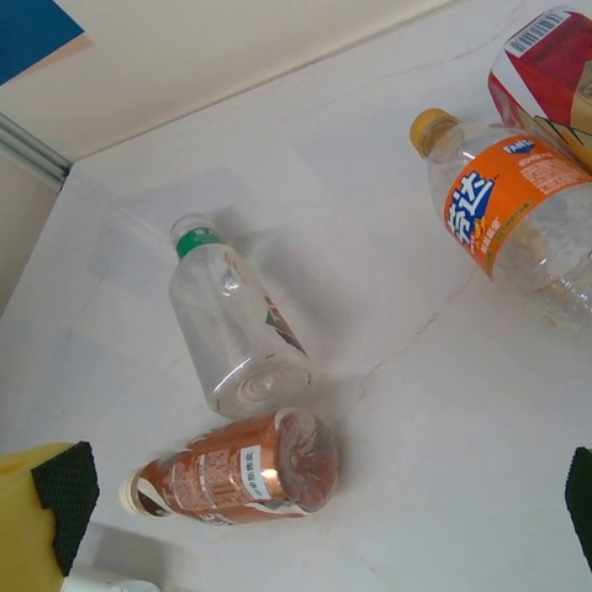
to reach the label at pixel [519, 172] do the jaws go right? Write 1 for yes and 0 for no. 1
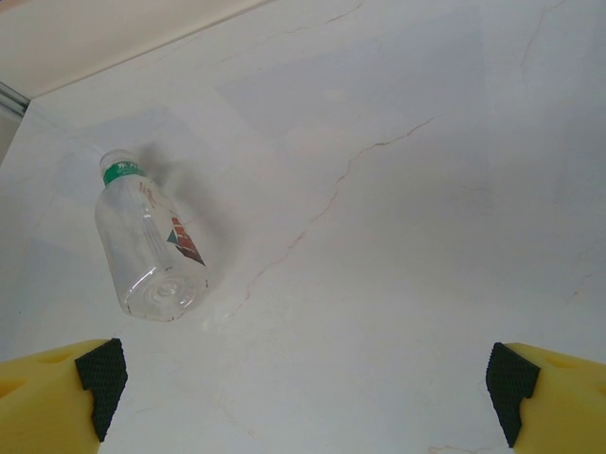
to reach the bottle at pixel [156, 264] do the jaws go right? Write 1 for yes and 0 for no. 0
